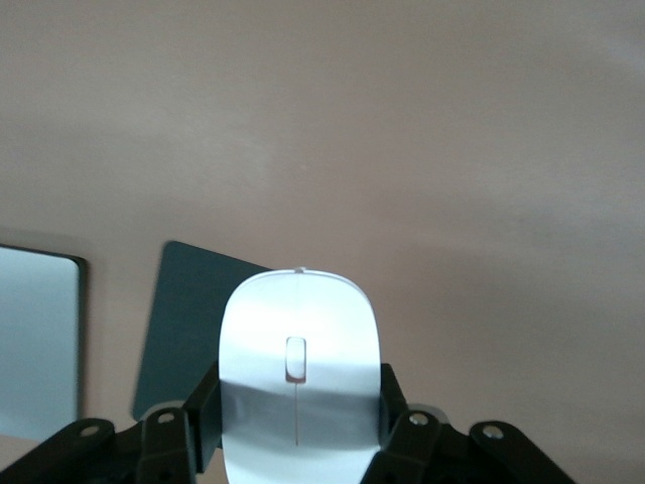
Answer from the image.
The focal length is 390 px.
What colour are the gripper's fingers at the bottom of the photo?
The gripper's fingers are black.

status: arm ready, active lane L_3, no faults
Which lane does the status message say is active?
The active lane is L_3.

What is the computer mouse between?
The computer mouse is between the two fingers of the gripper.

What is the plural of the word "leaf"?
Leaves

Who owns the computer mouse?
Can't tell from the photo.

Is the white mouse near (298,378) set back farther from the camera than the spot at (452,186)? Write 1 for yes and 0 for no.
0

